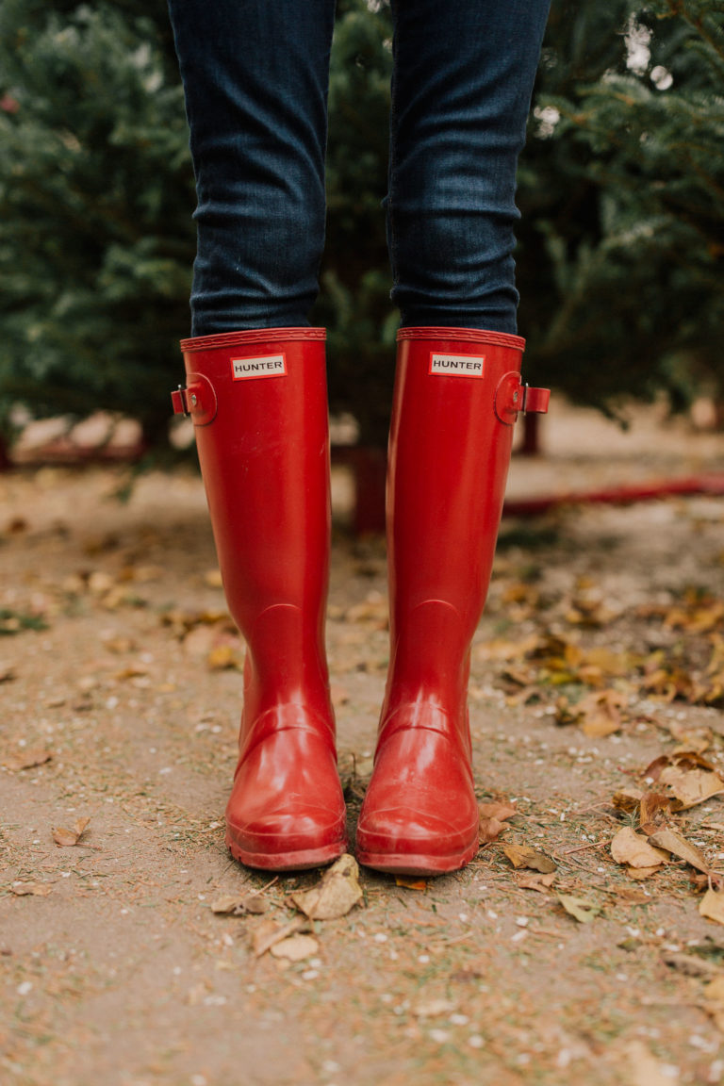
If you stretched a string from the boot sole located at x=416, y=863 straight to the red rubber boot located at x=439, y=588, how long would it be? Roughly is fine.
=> 223 mm.
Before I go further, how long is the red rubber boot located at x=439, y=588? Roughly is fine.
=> 446 mm.
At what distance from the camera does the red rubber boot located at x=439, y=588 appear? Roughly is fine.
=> 1005 mm.
